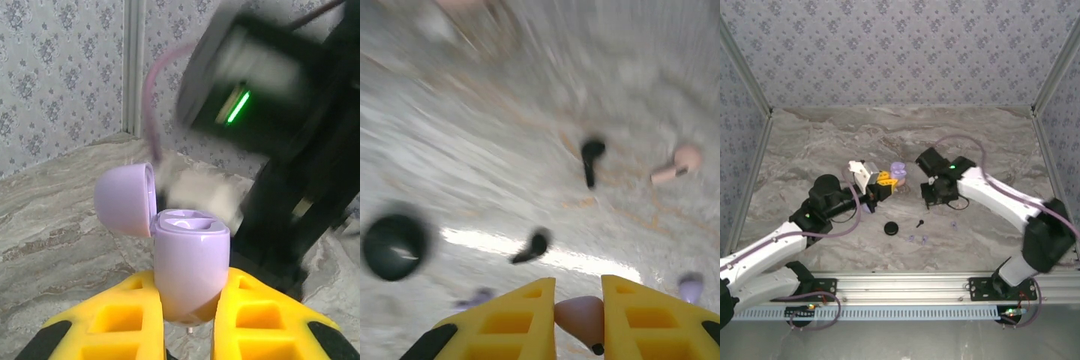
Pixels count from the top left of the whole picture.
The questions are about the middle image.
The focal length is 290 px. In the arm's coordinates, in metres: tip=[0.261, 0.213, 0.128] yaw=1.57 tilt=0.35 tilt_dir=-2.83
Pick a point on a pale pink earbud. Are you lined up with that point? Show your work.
Pale pink earbud: at (579, 313)
Going straight down, the gripper lands at: (578, 291)
Error right in the picture ≈ 0.001 m
Error up in the picture ≈ -0.002 m
Picture right, in the arm's axes = (cos(yaw), sin(yaw)) = (cos(1.57), sin(1.57)) = (0.001, 1.000)
Picture up, in the arm's axes = (-sin(yaw), cos(yaw)) = (-1.000, 0.001)
Move = error right × picture right + error up × picture up = 0.001 × (0.001, 1.000) + (-0.002) × (-1.000, 0.001) = (0.002, 0.001) m
New position = tip + move = (0.261, 0.213) + (0.002, 0.001) = (0.263, 0.214) m
Distance to move = √(0.002² + 0.001²) = 0.002 m
Lined up (within 0.02 m)? 0.002 < 0.02, so yes
